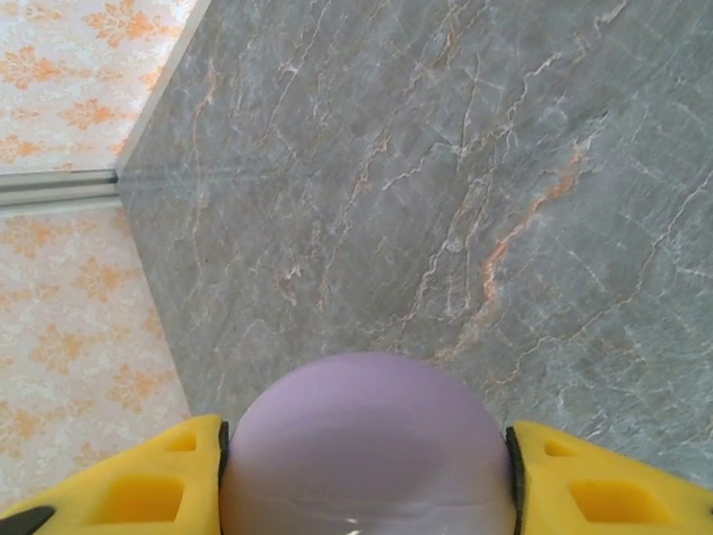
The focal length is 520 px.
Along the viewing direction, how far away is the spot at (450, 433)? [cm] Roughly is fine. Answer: 8 centimetres
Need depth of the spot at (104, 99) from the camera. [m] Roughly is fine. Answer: 0.53 metres
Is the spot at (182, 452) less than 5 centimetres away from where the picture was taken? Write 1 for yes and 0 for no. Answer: 0
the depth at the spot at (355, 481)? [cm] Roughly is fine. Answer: 8 centimetres
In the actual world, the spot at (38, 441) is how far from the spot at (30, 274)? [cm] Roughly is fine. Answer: 19 centimetres
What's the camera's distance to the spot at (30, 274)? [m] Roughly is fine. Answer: 0.61 metres
